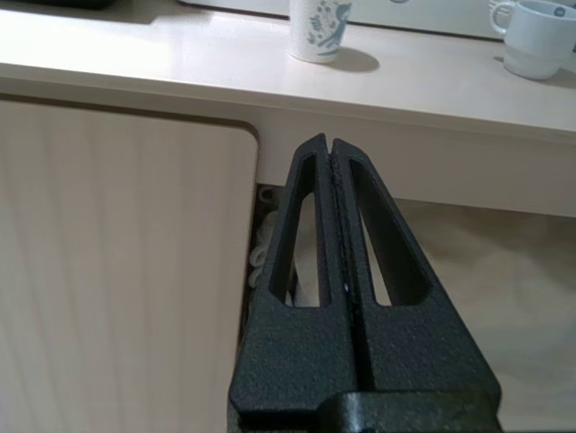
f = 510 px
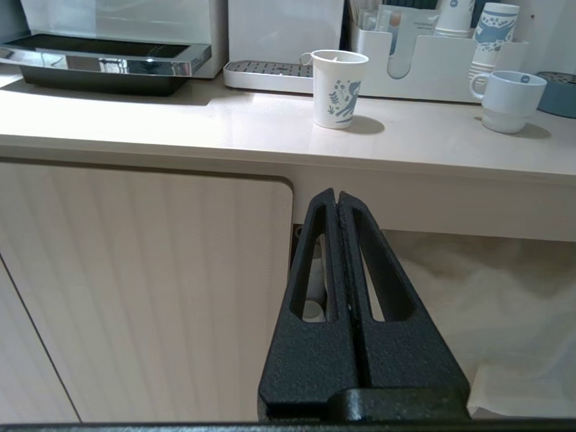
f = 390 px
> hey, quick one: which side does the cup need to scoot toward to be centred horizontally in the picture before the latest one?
left
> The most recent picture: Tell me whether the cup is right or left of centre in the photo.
right
